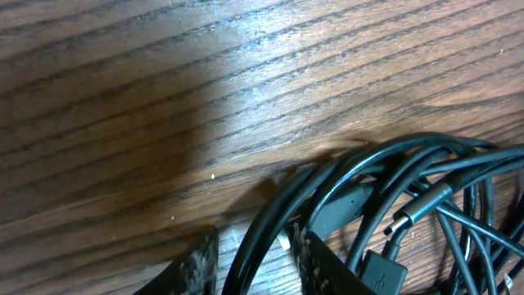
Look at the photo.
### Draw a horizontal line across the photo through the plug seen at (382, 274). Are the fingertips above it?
Yes

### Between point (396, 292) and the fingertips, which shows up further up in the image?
The fingertips

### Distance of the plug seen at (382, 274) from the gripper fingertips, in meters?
Roughly 0.048 m

